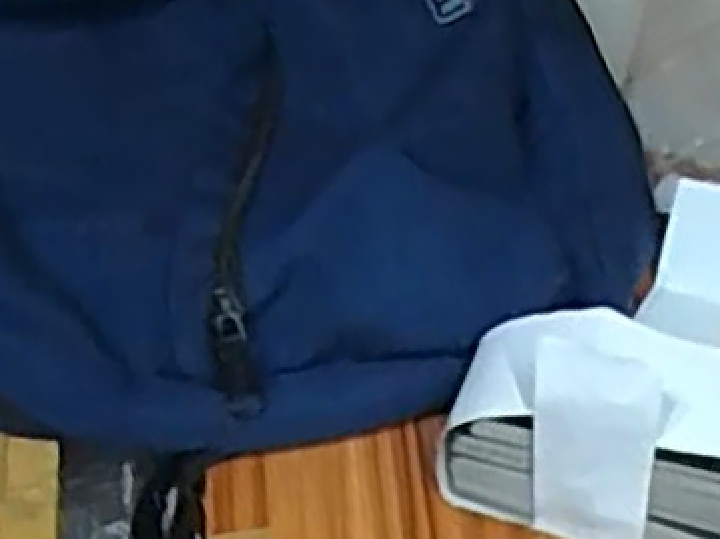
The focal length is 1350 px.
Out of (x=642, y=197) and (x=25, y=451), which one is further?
(x=642, y=197)

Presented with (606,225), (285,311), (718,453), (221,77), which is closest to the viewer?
(718,453)

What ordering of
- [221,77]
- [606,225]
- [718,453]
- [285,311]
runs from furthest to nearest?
1. [221,77]
2. [606,225]
3. [285,311]
4. [718,453]

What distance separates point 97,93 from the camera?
26.08 inches

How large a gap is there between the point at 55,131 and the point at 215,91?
0.273 ft

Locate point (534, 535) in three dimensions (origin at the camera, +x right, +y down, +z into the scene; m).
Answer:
(0.068, 0.104, 0.523)

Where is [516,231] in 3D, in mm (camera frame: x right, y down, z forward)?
(66, -16, 575)

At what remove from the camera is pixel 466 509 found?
0.53 meters

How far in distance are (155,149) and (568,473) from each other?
25.8cm

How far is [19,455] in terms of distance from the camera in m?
0.57

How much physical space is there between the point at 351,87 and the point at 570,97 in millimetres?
104

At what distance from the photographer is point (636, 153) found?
0.64 m

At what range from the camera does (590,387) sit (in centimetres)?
45.4

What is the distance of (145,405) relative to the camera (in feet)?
1.77

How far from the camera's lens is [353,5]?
677mm

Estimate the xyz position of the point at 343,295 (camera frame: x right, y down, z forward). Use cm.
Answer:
(-0.6, 1.1, 54.1)

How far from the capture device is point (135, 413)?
53.9 cm

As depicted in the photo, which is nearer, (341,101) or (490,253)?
(490,253)

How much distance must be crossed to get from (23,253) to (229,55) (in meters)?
0.17

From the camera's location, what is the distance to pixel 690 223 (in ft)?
2.02

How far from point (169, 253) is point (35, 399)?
84mm

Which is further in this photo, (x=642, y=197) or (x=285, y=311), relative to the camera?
(x=642, y=197)

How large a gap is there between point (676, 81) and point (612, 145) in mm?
77
